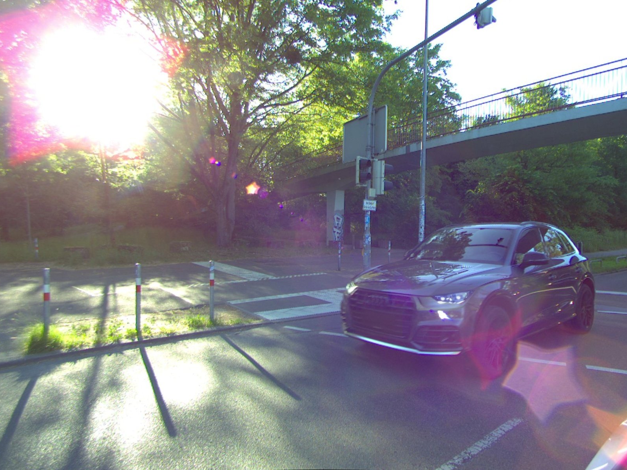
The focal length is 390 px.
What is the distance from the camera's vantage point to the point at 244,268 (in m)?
12.8

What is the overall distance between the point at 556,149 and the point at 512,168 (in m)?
3.11

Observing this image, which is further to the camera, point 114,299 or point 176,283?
point 176,283

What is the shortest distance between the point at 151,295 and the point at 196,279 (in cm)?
212

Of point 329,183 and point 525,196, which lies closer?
point 525,196

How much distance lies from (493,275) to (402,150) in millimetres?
16834

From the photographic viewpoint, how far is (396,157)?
69.0ft

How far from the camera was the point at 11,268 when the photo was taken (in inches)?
486

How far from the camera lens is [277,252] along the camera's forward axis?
60.5ft

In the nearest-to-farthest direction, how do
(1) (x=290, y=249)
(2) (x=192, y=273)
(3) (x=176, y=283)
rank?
(3) (x=176, y=283) < (2) (x=192, y=273) < (1) (x=290, y=249)

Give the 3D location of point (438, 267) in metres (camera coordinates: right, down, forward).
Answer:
(1.46, 0.36, 4.50)

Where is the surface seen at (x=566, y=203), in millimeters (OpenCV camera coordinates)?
(15387, -1813, 23242)

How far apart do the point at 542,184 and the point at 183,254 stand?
19804mm

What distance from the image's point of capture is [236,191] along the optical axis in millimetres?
22250

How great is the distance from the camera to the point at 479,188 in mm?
21287

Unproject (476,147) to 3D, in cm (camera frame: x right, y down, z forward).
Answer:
(768, -398, 1813)

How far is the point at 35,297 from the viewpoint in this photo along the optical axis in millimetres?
7926

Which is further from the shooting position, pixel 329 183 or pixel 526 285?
pixel 329 183

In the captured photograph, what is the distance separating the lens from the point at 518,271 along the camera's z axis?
440 centimetres

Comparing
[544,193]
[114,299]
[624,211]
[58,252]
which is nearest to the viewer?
[114,299]

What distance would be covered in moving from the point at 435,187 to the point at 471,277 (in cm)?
3259

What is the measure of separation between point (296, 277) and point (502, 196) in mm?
15396

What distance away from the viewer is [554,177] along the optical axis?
21921 millimetres
